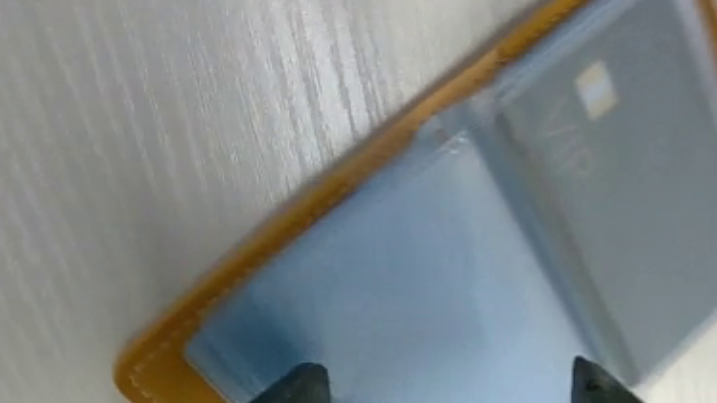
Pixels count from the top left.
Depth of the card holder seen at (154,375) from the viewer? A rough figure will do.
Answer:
146 mm
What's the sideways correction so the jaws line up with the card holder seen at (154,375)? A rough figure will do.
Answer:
57 mm left
